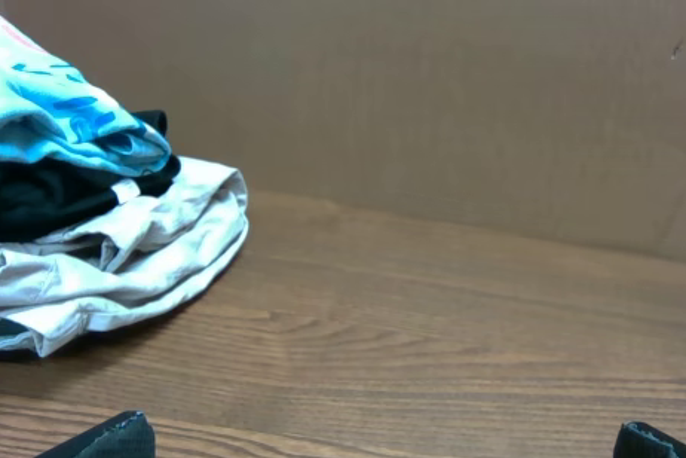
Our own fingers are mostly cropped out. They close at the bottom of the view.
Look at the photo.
From the tips of the fingers, how far forward along the approach axis is the pale-blue cloth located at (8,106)?
~8.1 in.
If the hand keeps moving straight where it points, how far until the fingertips are level with the black garment located at (27,200)?
~7.8 in.
In the gripper's frame of reference, is the pale-blue cloth up or down from the jaws' axis, and how much?
Up: 1.4 in.
Before grasping the black garment located at (27,200), should you move the gripper right? Answer yes or no.
No.
Does the pale-blue cloth lie on the left-hand or right-hand side of the gripper?
Left.
